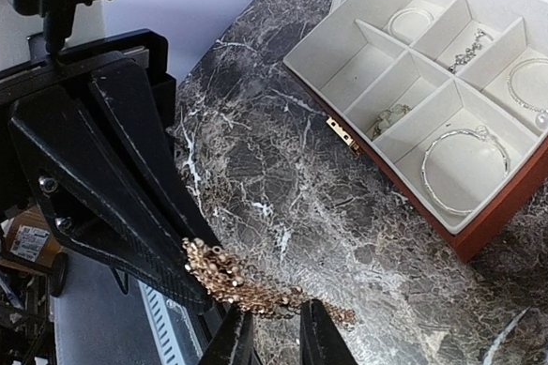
With the camera's leftward direction counted as positive, is the sideways correction the gripper needs to line up with the mixed jewelry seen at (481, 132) positive or negative?
negative
Panning which way, right or left, would be sensible if you want the cream-lined brown-edged tray seen at (408, 8) centred in the shot?
right
Measuring the mixed jewelry's sideways offset from the gripper along the camera's right-to-left axis, is it negative or positive?
negative
